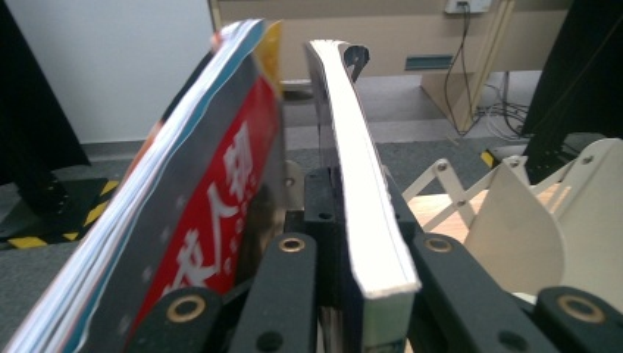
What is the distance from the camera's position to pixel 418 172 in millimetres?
1460

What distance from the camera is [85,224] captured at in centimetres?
126.7

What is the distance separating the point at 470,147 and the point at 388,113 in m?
0.486

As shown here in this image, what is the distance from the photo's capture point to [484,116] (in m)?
1.765

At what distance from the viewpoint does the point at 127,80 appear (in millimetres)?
1366

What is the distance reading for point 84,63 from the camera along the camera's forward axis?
130.5 centimetres

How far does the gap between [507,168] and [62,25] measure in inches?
61.61

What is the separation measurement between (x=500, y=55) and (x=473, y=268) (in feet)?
5.639

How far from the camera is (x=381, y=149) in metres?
1.598

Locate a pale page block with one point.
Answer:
[363,212]

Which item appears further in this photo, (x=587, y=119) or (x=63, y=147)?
(x=63, y=147)

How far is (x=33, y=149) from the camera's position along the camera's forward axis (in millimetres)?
1198

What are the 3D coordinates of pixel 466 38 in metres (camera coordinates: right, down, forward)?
(0.683, -0.600, 1.386)

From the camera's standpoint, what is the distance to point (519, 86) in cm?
172.7

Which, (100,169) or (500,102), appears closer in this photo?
(100,169)

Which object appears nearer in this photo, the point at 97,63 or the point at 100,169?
the point at 97,63

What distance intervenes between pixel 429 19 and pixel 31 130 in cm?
173.1

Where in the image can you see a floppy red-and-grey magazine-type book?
(199, 219)

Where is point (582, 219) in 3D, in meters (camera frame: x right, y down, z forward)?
(0.265, 0.043, 0.308)
